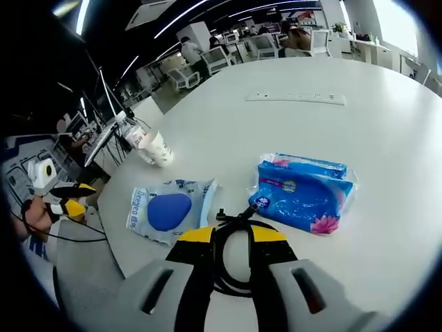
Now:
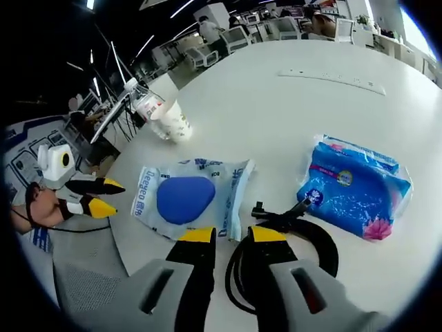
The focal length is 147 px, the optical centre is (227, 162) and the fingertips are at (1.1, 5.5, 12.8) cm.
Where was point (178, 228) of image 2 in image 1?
[165, 234]
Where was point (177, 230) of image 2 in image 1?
[164, 235]
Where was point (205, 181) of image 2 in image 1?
[183, 197]
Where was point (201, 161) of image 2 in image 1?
[180, 181]
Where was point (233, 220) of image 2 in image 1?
[201, 223]
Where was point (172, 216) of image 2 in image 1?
[159, 225]
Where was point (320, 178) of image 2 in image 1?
[268, 188]
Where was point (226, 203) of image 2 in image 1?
[199, 212]
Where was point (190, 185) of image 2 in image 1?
[172, 200]
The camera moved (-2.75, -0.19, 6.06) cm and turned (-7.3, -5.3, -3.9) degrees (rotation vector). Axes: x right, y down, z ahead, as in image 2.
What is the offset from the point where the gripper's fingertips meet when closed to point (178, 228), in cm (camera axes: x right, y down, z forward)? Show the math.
In image 1: (165, 234)
Lens distortion: too large to triangulate
Depth by eye ≈ 17.6 cm
Right of the camera ≈ -6.6 cm
Down from the camera ≈ 9.0 cm
Offset = (right, down, depth) − fingertips = (-6.6, 9.0, 17.6) − (1.1, 5.5, 12.8) = (-7.7, 3.5, 4.8) cm
Is that point where the fingertips would close? no
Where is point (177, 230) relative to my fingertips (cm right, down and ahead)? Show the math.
In image 1: (164, 235)
Lens distortion: too large to triangulate
Depth by eye ≈ 17.5 cm
Right of the camera ≈ -6.7 cm
Down from the camera ≈ 9.3 cm
Offset = (right, down, depth) − fingertips = (-6.7, 9.3, 17.5) − (1.1, 5.5, 12.8) = (-7.8, 3.8, 4.7) cm
Is that point where the fingertips would close? no
